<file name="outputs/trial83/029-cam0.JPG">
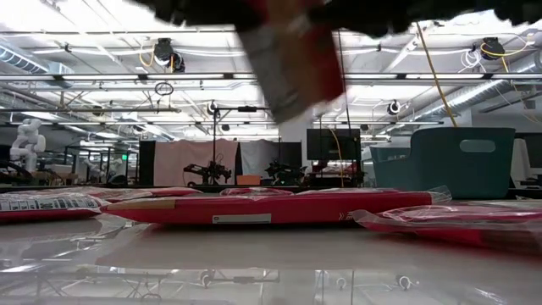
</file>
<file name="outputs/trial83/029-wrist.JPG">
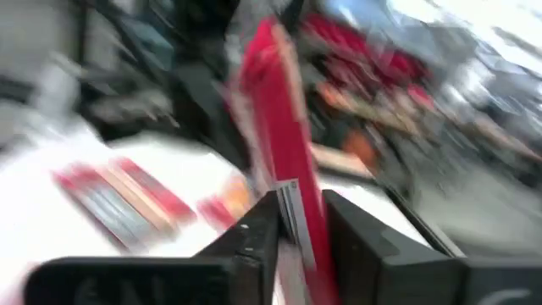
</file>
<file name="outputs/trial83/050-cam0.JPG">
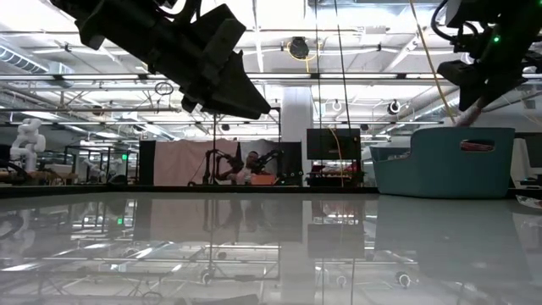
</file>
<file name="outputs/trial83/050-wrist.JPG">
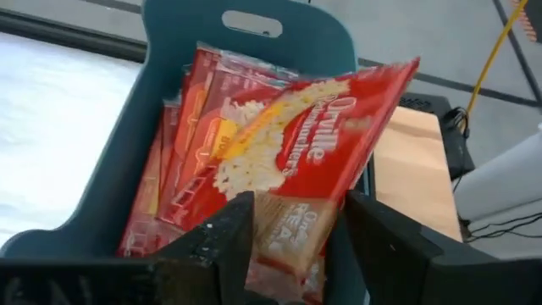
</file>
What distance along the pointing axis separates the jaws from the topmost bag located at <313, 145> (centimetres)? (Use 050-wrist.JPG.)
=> 2.5 cm
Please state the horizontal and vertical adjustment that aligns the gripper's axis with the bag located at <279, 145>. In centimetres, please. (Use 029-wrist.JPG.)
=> 0.8 cm to the left, 2.9 cm up
